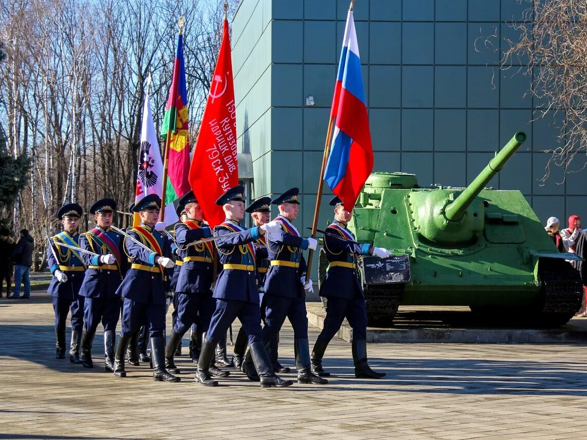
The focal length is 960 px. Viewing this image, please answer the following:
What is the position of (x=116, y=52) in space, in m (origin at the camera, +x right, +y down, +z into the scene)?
(-8.64, -8.19, 47.14)

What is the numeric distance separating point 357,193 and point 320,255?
4414 millimetres

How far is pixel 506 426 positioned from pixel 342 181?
4.19 metres

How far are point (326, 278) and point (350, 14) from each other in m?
3.36

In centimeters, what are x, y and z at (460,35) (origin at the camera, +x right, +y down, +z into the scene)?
(456, -503, 2631)

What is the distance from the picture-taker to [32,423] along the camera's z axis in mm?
7020

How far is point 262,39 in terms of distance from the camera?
27.8 meters

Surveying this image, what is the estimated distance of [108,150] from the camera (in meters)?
49.3

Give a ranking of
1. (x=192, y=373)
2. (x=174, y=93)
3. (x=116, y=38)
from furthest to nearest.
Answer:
(x=116, y=38) > (x=174, y=93) > (x=192, y=373)

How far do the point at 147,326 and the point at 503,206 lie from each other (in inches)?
225

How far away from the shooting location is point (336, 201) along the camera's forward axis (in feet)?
35.7

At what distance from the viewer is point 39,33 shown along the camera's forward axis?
4384 centimetres

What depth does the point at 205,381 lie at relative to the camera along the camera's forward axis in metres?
8.97

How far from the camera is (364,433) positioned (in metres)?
6.71

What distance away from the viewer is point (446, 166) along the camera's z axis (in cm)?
2664

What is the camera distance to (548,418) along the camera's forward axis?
730cm

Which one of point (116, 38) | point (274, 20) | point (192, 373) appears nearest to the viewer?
point (192, 373)

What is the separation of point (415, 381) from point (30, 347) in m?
5.52

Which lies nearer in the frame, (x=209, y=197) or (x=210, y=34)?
(x=209, y=197)

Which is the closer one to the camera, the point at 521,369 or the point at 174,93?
the point at 521,369

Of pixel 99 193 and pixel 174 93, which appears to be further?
pixel 99 193

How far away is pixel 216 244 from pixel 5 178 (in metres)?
16.8

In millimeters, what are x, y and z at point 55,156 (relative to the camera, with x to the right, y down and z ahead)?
(-11473, -3086, 46399)
